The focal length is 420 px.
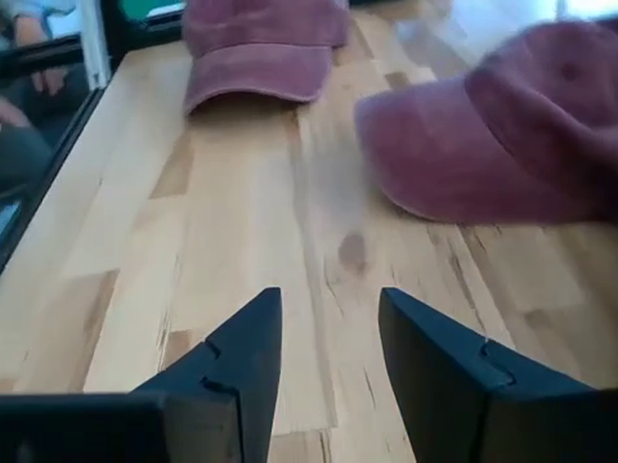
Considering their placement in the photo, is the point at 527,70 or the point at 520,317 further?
the point at 527,70

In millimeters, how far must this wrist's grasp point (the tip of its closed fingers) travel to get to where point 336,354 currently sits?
109

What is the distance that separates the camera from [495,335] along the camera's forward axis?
0.20m

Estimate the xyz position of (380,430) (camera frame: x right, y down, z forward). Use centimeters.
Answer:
(3.1, 8.6, 18.0)

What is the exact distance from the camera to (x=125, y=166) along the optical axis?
369 mm

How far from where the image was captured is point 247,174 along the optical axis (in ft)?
1.08

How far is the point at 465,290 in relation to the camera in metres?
0.22

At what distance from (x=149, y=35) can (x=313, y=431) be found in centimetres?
58.2

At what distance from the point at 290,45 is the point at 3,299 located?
1.060 feet

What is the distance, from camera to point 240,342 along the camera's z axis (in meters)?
0.07

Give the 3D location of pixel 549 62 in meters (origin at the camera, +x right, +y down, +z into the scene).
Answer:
(0.160, -0.113, 0.281)

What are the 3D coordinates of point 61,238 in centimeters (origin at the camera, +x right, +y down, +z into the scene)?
(-18.8, 0.5, 30.9)

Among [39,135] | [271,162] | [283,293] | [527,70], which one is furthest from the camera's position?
[39,135]

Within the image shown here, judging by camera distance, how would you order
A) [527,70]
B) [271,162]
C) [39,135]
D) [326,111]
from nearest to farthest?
[527,70]
[271,162]
[326,111]
[39,135]

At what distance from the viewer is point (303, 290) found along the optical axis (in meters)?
0.24

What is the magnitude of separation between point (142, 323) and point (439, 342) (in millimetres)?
209

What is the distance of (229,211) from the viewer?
0.30 metres

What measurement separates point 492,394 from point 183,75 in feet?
1.69

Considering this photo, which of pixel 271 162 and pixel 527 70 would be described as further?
pixel 271 162

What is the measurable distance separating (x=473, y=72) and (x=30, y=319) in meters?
0.33

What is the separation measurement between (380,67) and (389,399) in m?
0.34

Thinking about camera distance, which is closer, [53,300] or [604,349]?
[604,349]

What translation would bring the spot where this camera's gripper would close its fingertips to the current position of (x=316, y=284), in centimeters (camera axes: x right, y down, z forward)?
(-0.3, 1.2, 13.2)

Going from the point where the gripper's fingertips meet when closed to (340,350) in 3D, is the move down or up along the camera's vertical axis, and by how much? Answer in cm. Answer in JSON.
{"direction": "down", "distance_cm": 4.1}

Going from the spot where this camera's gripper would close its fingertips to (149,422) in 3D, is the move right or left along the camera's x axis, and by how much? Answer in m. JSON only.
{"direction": "left", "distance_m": 0.020}

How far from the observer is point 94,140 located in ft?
1.35

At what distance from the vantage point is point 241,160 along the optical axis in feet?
1.14
